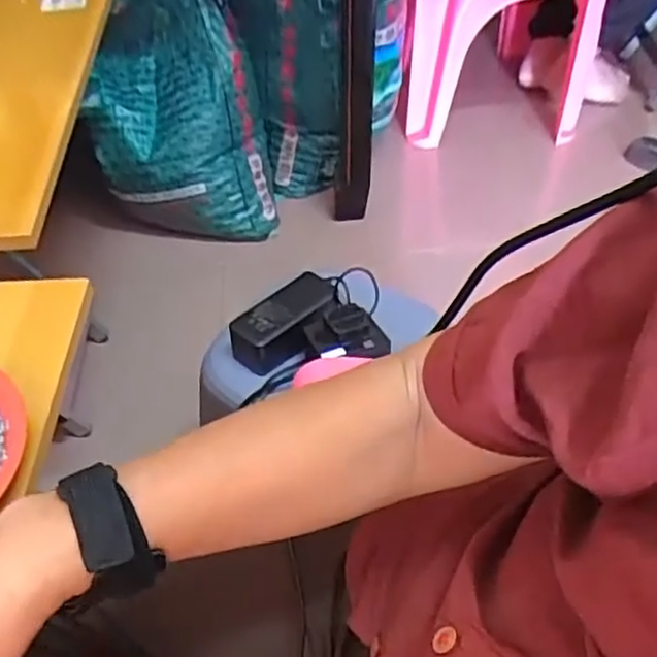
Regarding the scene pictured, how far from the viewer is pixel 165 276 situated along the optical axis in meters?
1.522

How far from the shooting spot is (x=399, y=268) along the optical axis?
157.3 centimetres

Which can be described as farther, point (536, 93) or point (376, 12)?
point (536, 93)

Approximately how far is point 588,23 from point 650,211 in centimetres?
154.1

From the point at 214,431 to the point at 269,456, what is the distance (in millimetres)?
31

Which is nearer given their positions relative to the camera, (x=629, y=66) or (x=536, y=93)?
(x=536, y=93)

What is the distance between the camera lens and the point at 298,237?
1517mm

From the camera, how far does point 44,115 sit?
1.206 metres

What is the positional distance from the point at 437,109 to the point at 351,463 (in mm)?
1472

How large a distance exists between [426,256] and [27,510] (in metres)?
1.347

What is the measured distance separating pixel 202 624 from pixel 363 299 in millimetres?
445

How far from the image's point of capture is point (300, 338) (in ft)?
2.536

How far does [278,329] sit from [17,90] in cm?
69.5

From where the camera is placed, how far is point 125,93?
4.517ft

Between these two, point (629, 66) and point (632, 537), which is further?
point (629, 66)

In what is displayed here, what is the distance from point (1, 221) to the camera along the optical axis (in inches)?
52.47

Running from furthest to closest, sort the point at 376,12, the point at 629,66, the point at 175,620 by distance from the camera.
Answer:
1. the point at 629,66
2. the point at 376,12
3. the point at 175,620

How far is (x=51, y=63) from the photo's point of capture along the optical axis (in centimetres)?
111.2

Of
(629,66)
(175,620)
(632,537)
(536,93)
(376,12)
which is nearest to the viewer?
(632,537)

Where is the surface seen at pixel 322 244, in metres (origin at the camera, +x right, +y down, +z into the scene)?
(-0.019, -0.158, 1.541)

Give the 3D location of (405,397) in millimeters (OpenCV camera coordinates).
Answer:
(37, 37, 337)

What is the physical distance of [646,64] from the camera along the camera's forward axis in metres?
2.044

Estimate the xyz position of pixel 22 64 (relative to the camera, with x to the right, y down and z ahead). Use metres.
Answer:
(-0.464, -0.378, 1.111)
